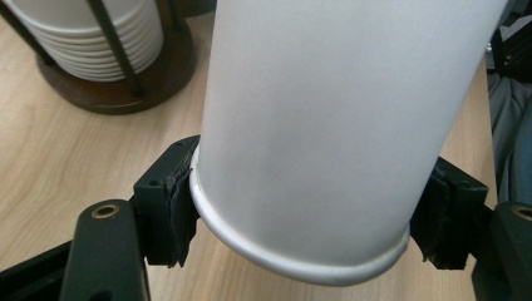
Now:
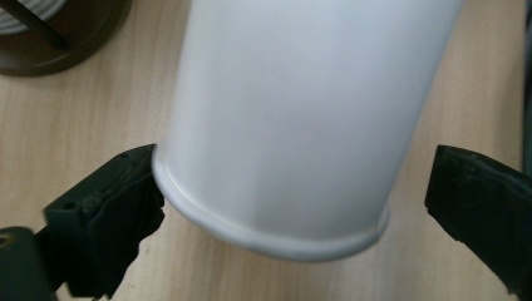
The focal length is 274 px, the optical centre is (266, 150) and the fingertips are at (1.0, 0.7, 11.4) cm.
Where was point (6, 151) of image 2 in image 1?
[70, 168]
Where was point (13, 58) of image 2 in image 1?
[99, 98]
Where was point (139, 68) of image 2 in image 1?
[191, 118]
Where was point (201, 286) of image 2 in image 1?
out of view
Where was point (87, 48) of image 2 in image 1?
[155, 99]
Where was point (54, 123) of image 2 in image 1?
[114, 152]
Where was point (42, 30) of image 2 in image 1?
[132, 81]
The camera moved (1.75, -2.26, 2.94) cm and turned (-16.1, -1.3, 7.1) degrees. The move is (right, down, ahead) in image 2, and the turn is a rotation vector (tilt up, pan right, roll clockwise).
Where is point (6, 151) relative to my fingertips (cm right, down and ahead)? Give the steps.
In image 1: (70, 168)
Lens distortion: small
Without the rotation = (70, 168) rotated by (16.1, 1.3, -7.1) degrees = (77, 115)
Disparity in x = 77 - 6 = 71 px
Pixels from centre = 77 - 266 = -189 px
Depth = (focal length * move right - pixels from centre * move ahead) / disparity = (274 * 1.75 - (-189) * 2.94) / 71 = (479.5 - (-555.66)) / 71 = 1035.16 / 71 = 14.6 cm
Right of the camera: about -14.0 cm
Down from the camera: about 0.0 cm
Offset = (right, down, depth) - fingertips = (-14.0, 0.0, 14.6) - (1.0, 0.7, 11.4) = (-15.0, -0.7, 3.2) cm
Is that point where the fingertips would close? no
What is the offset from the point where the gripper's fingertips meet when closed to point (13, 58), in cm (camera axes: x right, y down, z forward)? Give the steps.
In image 1: (99, 98)
Lens distortion: small
Without the rotation = (99, 98) rotated by (16.1, 1.3, -7.1) degrees = (83, 36)
Disparity in x = 83 - 13 = 70 px
Pixels from centre = 83 - 266 = -183 px
Depth = (focal length * move right - pixels from centre * move ahead) / disparity = (274 * 1.75 - (-183) * 2.94) / 70 = (479.5 - (-538.02)) / 70 = 1017.52 / 70 = 14.5 cm
Right of the camera: about -13.5 cm
Down from the camera: about -5.0 cm
Offset = (right, down, depth) - fingertips = (-13.5, -5.0, 14.5) - (1.0, 0.7, 11.4) = (-14.5, -5.7, 3.1) cm
Is that point where the fingertips would close? no
